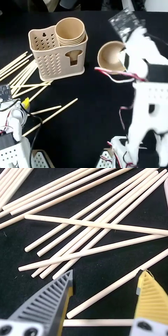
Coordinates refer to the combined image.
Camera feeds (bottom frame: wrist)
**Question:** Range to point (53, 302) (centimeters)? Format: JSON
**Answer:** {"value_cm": 10}

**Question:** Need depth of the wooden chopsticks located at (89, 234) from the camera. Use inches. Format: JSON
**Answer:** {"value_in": 7}

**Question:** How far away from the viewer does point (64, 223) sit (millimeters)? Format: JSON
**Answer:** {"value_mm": 182}

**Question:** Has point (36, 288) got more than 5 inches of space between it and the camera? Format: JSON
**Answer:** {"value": true}

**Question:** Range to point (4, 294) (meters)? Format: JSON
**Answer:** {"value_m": 0.17}

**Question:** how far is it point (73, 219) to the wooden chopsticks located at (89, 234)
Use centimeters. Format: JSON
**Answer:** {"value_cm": 3}

